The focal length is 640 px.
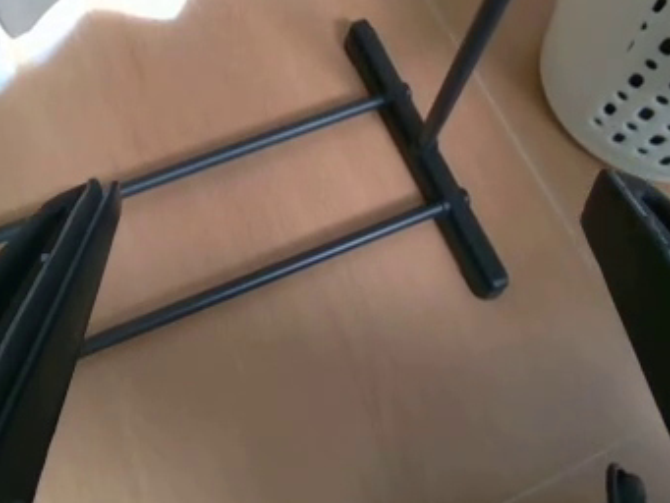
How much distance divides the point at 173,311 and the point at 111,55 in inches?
14.81

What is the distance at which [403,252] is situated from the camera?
80.2 centimetres

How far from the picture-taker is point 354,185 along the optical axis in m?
0.824

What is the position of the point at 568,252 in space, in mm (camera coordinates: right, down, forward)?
(292, 0, 824)

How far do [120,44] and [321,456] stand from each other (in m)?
0.599

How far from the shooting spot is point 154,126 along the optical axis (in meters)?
0.824

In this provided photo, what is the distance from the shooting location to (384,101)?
84.0 cm

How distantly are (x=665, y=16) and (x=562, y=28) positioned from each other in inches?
7.74

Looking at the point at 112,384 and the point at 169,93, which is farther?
the point at 169,93

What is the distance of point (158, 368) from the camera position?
0.728m

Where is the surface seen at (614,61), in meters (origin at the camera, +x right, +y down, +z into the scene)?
(0.307, -0.210, 0.716)

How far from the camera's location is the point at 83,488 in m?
0.685

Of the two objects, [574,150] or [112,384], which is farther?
[574,150]

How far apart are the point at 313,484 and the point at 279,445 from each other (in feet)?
0.180

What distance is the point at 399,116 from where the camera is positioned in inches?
32.76

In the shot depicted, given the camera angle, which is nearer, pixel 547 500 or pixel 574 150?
pixel 547 500

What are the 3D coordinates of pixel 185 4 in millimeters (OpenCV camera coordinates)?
(-213, -352, 892)

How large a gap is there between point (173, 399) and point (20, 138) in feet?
1.280

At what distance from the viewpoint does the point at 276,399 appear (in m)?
0.731

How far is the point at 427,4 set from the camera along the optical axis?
3.059 feet

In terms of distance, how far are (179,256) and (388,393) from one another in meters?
0.293
